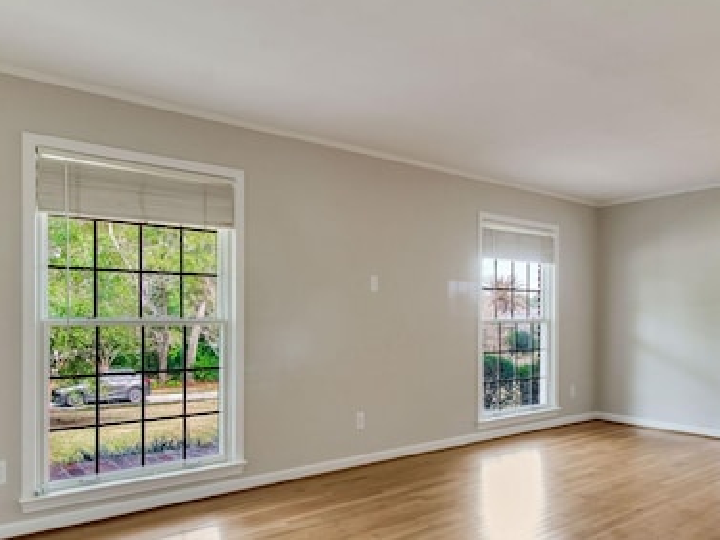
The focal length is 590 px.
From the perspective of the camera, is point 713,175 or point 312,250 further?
point 713,175

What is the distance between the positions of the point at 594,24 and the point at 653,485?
3.09m

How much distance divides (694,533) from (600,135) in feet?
8.87

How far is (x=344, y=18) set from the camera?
8.86 feet

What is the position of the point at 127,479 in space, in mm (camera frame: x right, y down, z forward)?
(-1398, 1275, 3546)

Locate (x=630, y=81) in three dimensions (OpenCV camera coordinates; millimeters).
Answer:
(1509, -1034, 3275)

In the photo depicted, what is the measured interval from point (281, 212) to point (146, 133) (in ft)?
3.27

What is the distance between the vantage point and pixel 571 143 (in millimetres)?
4438

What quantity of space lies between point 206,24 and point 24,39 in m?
0.94

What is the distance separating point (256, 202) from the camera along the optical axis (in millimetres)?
4183

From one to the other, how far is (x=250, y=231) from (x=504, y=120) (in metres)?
1.87

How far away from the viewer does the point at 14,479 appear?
10.5ft

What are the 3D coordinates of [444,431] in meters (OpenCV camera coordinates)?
(0.77, 1.46, 5.14)

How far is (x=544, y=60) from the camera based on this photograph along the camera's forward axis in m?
3.05

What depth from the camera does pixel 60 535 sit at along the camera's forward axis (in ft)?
10.5

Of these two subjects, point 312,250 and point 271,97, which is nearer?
point 271,97

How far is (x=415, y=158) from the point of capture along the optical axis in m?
4.99

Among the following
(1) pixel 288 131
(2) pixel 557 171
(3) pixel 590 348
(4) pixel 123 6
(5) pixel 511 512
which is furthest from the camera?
(3) pixel 590 348

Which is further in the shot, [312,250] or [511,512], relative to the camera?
[312,250]

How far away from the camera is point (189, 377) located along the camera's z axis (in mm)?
3885

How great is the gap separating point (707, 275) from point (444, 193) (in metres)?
2.84

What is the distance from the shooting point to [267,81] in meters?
3.47

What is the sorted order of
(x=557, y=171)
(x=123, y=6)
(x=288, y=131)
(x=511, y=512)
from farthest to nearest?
(x=557, y=171) → (x=288, y=131) → (x=511, y=512) → (x=123, y=6)
